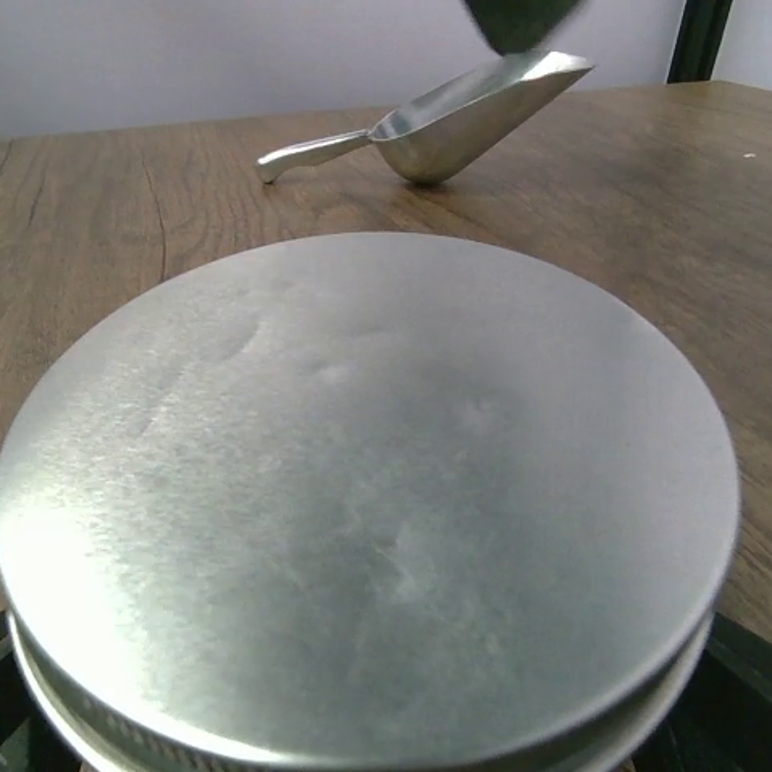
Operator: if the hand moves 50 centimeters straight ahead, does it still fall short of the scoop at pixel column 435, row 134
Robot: no
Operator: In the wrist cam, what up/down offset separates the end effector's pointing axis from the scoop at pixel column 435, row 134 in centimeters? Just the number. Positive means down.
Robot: -5.1
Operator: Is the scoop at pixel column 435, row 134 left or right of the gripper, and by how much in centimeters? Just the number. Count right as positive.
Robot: 4.1
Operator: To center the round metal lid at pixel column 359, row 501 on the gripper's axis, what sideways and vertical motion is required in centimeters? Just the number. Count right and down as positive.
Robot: 0.0, -3.5
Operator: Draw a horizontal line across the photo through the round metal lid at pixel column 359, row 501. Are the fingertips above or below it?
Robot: below
